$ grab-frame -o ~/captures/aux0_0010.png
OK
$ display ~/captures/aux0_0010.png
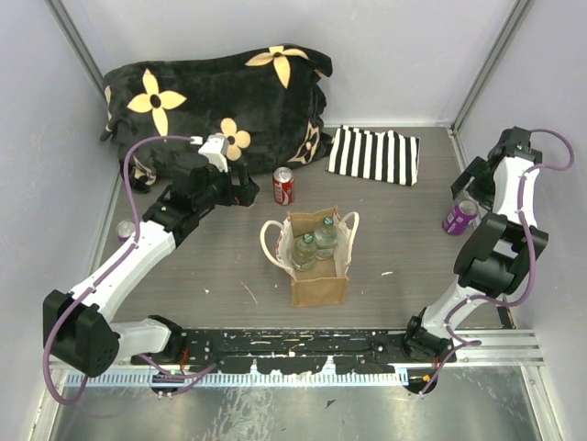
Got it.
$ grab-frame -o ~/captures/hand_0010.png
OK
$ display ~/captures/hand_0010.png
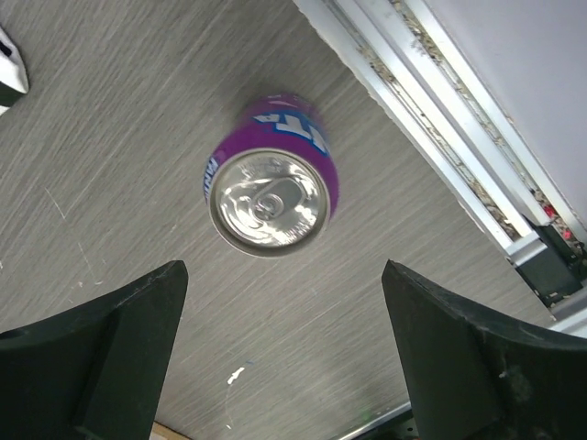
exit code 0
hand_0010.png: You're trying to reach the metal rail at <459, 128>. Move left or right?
Right

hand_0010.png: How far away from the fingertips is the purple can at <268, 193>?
Approximately 3.3cm

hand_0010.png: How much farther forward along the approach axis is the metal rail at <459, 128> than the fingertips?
Approximately 16.0cm

